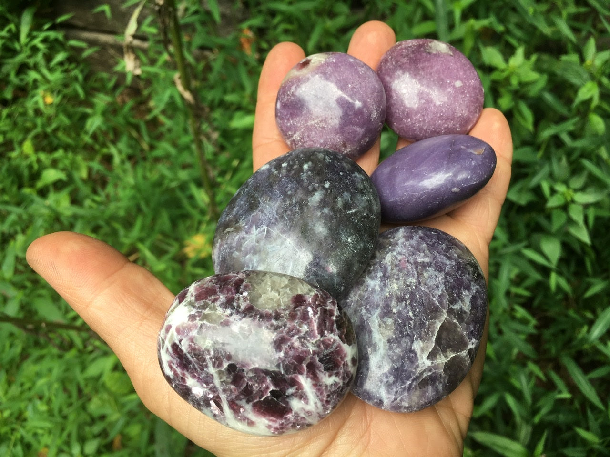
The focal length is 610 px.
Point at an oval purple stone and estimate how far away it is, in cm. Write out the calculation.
Location: (432, 176)
Edges: (379, 199), (494, 152)
Size in pixels = √((494 − 379)² + (199 − 152)²) = 124 px
Real size ≈ 4.4 cm
Distance from the camera = focal length × real size ÷ size in pixels = 610 × 4.4 ÷ 124 = 21.6 cm
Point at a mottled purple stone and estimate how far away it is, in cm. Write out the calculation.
Location: (259, 352)
Edges: (160, 331), (354, 372)
Size in pixels = √((354 − 160)² + (372 − 331)²) = 198 px
Real size ≈ 5.9 cm
Distance from the camera = focal length × real size ÷ size in pixels = 610 × 5.9 ÷ 198 = 18.2 cm
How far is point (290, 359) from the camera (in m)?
0.179
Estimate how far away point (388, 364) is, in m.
0.197
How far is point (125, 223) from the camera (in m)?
0.315
